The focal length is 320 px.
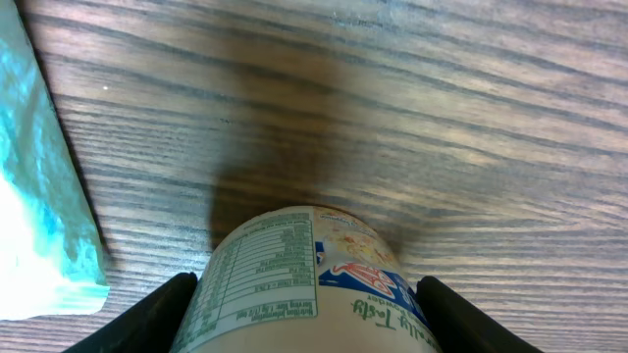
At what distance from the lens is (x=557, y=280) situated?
0.121 m

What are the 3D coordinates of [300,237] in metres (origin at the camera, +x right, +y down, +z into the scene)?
(-0.003, 0.017, 0.084)

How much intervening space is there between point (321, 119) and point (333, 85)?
0.010m

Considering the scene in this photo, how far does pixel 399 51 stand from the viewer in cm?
8.9

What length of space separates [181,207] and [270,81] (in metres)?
0.049

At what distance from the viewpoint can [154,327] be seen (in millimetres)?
68

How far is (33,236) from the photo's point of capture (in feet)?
0.280

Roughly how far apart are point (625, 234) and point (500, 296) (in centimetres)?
4.9

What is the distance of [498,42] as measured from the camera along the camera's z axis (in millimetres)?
90

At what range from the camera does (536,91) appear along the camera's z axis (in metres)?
0.095

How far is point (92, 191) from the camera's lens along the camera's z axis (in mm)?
99

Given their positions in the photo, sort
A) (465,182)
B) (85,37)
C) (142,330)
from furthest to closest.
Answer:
(465,182), (85,37), (142,330)

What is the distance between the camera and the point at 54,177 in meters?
0.088

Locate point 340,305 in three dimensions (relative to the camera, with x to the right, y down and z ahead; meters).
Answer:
(0.006, 0.027, 0.065)

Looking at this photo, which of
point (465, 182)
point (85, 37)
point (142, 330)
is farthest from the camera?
point (465, 182)

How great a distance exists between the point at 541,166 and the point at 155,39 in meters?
0.124

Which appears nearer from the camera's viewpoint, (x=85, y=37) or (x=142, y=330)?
(x=142, y=330)

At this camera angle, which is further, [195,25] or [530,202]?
[530,202]

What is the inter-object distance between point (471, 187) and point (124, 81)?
111 mm

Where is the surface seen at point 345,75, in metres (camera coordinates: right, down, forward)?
(0.010, -0.028, 0.091)

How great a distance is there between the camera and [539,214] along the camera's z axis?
0.110 metres

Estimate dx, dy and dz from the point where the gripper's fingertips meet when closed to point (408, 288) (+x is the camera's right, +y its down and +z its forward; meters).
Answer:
(0.026, -0.004, -0.010)

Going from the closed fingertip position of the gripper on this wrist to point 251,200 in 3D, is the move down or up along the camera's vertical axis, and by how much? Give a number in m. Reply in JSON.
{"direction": "up", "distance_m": 0.027}

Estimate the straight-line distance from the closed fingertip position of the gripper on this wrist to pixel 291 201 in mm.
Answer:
28

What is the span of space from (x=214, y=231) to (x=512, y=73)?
10.5 centimetres

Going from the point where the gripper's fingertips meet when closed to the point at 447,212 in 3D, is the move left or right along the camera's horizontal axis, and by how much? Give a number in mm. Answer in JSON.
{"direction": "right", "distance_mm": 47}

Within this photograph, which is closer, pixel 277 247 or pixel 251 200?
pixel 277 247
